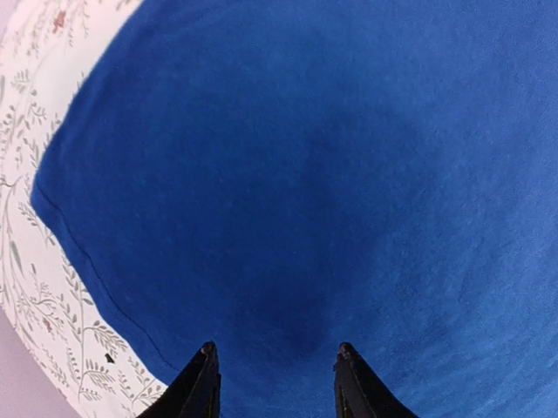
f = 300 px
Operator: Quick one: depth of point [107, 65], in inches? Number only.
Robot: 4.4
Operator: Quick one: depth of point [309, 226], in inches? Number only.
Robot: 3.9
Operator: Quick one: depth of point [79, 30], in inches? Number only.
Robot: 4.7
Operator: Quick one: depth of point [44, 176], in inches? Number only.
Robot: 5.3
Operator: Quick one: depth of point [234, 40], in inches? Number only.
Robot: 3.7
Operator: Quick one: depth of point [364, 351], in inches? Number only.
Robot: 4.0
